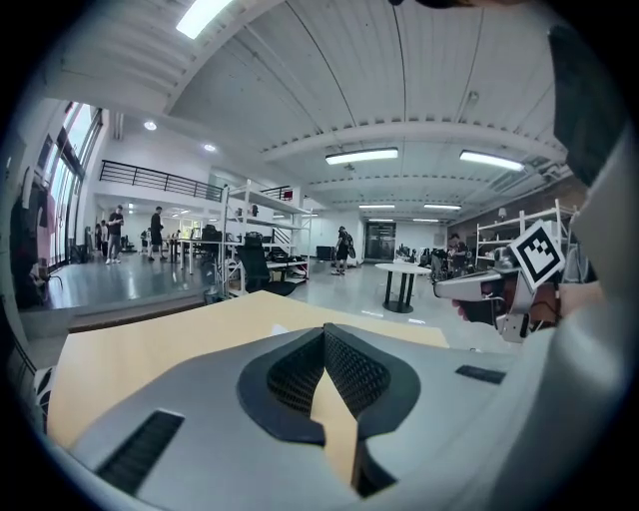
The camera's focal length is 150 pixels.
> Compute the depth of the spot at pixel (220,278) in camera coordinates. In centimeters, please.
It's roughly 223.5 cm from the lens.
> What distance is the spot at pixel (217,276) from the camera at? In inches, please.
85.3 in or so.
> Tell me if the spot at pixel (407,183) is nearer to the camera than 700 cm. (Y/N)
Y
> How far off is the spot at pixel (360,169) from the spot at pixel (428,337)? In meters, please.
3.403 m or so.
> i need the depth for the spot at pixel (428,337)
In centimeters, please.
Its depth is about 45.2 cm.
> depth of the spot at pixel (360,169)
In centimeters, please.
Its depth is about 301.0 cm.
